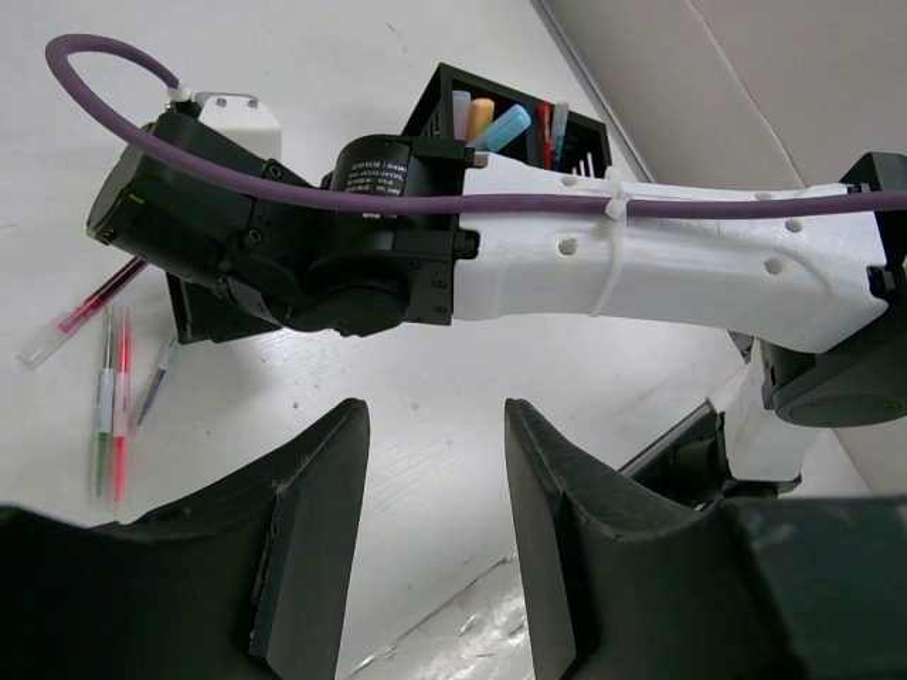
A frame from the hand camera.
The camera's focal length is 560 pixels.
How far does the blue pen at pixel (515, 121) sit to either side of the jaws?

right 0.059 m

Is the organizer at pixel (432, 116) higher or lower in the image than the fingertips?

higher

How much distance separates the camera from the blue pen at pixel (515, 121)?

about 0.493 m

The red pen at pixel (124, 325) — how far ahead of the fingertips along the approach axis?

about 0.202 m

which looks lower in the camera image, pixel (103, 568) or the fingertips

pixel (103, 568)

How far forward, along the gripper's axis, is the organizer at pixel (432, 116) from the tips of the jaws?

about 0.412 m

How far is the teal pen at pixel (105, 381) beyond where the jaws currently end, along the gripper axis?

about 0.154 m

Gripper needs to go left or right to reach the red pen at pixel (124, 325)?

left

